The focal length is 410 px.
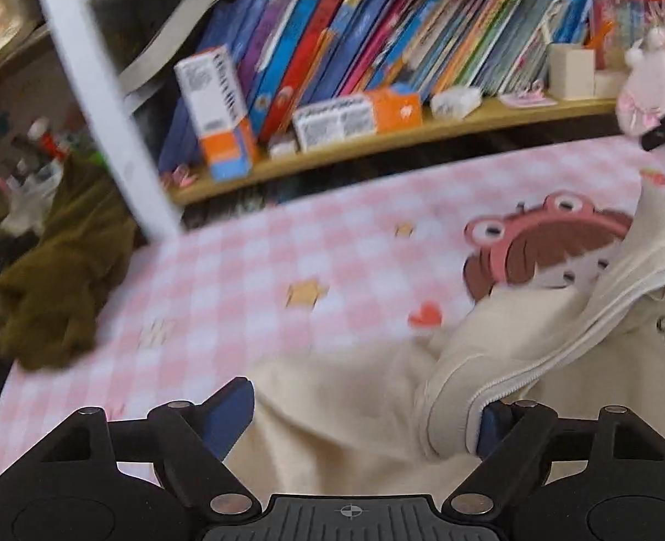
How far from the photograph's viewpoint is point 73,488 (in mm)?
58

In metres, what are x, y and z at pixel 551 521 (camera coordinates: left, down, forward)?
(-0.035, 0.040, 0.050)

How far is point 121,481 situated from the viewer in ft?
0.203

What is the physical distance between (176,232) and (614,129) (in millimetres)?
591

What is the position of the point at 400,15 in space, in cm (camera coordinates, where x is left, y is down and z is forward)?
(-7.5, -30.0, 41.3)

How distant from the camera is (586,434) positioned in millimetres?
73

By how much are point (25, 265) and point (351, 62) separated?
416 mm

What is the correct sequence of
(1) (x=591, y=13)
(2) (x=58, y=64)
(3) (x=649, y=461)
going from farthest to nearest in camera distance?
1. (2) (x=58, y=64)
2. (1) (x=591, y=13)
3. (3) (x=649, y=461)

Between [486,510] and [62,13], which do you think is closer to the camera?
[486,510]

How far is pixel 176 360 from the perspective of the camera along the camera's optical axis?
309 mm

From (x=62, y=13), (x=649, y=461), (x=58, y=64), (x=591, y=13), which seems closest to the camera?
(x=649, y=461)

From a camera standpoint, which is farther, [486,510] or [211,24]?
[211,24]

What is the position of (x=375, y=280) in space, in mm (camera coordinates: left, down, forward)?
(-34, 8, 327)

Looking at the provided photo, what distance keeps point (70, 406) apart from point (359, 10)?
1.652 ft

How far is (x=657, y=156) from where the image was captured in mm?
383

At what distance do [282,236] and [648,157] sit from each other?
17.56 inches

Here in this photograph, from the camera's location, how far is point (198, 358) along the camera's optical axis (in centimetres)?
30.4

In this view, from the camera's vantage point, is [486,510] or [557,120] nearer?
[486,510]

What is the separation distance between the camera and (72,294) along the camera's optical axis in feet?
1.100

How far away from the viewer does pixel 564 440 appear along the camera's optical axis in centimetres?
7.3

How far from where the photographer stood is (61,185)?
1.341ft

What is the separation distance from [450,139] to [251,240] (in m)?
0.275

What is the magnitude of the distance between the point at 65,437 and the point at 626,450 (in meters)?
0.128
